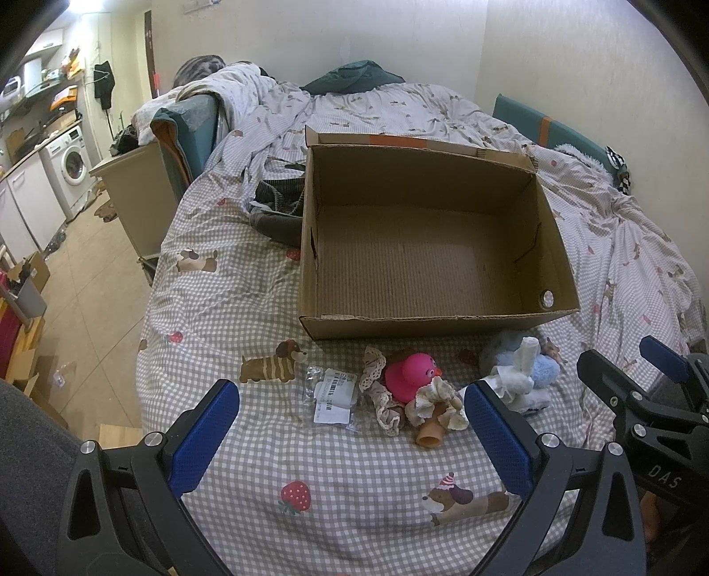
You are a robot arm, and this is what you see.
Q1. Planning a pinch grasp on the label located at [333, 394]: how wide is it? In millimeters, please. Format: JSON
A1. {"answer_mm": 39}

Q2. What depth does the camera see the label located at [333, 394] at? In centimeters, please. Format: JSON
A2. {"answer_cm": 23.3}

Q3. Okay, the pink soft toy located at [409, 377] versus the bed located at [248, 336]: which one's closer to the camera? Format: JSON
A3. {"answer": "pink soft toy"}

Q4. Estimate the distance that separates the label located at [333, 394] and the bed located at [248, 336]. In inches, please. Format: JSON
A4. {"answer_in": 4.4}

